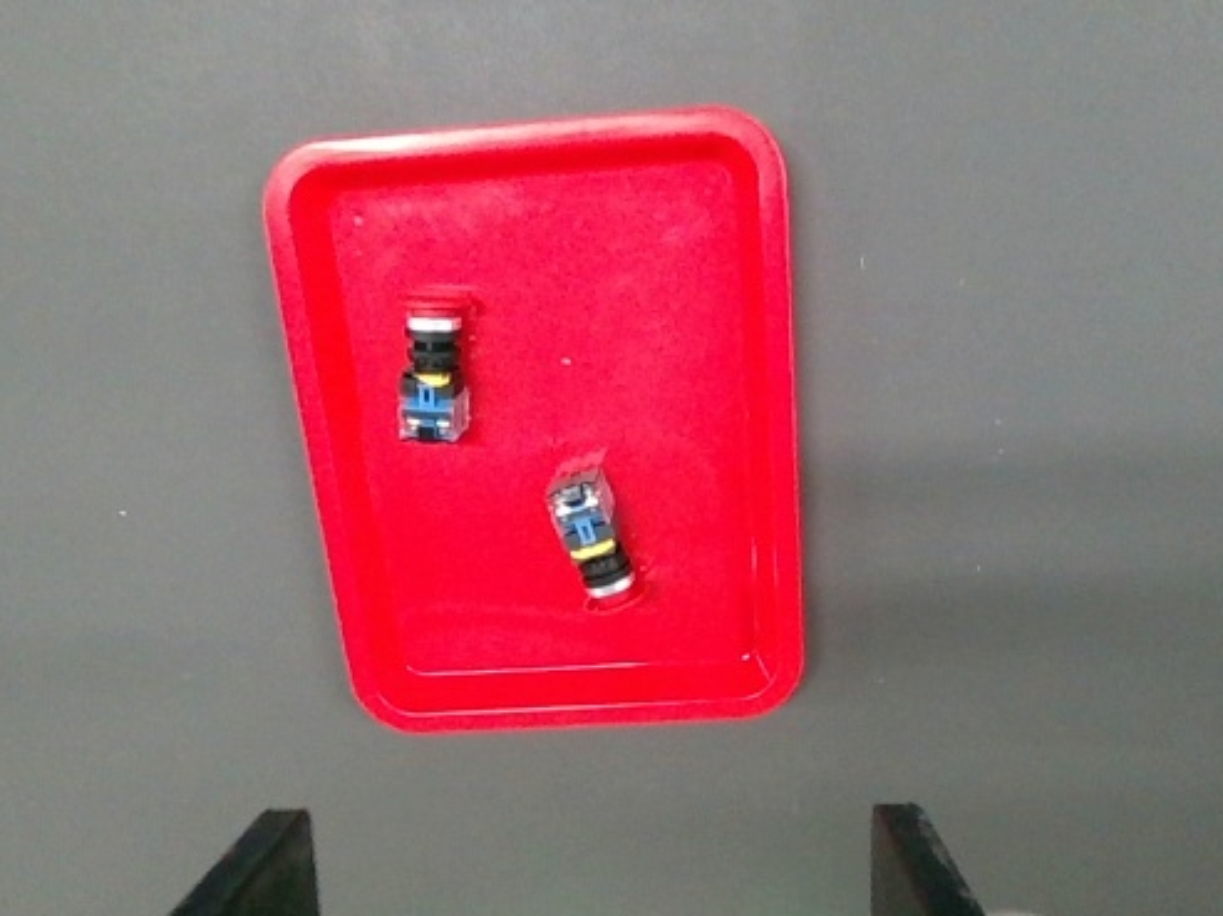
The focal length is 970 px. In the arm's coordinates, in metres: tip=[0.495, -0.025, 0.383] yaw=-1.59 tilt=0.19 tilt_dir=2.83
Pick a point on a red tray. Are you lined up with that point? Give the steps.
Red tray: at (609, 246)
Where the gripper would land: (675, 432)
Offset right in the picture: about -0.034 m
Offset up in the picture: about 0.102 m
Picture right, in the arm's axes = (cos(yaw), sin(yaw)) = (cos(-1.59), sin(-1.59)) = (-0.019, -1.000)
Picture up, in the arm's axes = (-sin(yaw), cos(yaw)) = (1.000, -0.019)
Move = offset right * picture right + offset up * picture up = -0.034 * (-0.019, -1.000) + 0.102 * (1.000, -0.019) = (0.103, 0.032) m
Goal = tip + move = (0.495, -0.025) + (0.103, 0.032) = (0.598, 0.007) m
Distance to move = sqrt(0.103^2 + 0.032^2) = 0.108 m
Lined up (within 0.02 m)? 0.108 >= 0.02, so no
